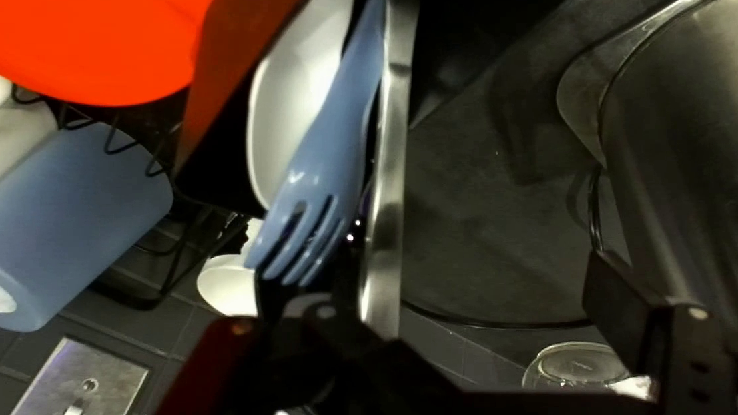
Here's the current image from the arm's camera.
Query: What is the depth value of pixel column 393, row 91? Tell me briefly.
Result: Roughly 15.4 cm from the viewpoint.
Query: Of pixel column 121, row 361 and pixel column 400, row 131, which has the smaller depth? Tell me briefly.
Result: The nearer one is pixel column 400, row 131.
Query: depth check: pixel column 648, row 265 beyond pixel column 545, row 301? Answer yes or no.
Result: No.
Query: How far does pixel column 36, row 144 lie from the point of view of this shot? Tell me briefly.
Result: 33.3 cm.
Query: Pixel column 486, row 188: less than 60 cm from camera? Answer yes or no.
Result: Yes.
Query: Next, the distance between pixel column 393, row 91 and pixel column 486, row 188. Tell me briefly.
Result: Approximately 24.5 cm.
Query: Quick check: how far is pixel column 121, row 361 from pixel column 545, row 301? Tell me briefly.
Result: The distance is about 37.7 cm.
